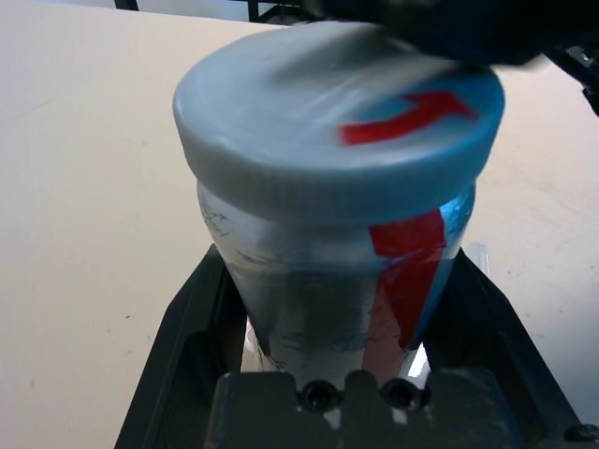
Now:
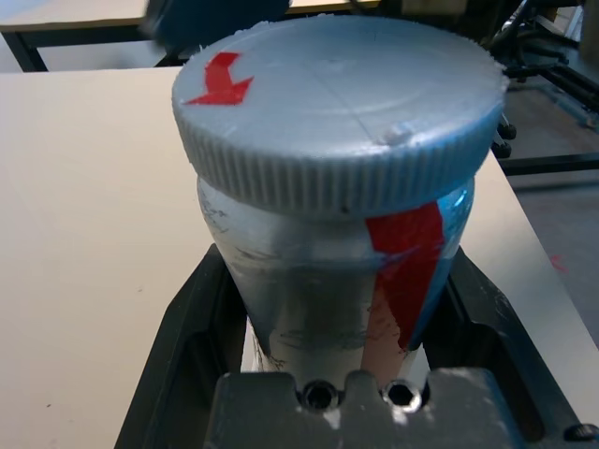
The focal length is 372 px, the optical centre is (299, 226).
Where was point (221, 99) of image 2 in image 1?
moved
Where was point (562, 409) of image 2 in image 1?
on the gripper
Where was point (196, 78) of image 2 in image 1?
moved
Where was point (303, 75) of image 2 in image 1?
moved
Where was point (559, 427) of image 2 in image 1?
on the gripper
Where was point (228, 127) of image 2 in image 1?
moved
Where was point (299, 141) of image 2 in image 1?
moved
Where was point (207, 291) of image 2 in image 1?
on the gripper
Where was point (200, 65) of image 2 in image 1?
moved
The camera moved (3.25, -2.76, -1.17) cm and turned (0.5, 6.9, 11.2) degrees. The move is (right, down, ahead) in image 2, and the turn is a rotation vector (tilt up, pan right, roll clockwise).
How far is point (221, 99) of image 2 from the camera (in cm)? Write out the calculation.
Same point in image 1: it moved, so can't triangulate
Depth ≈ 6.7 cm
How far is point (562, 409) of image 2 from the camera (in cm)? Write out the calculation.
Same point in image 1: it moves with the camera, so can't triangulate
Depth ≈ 6.8 cm
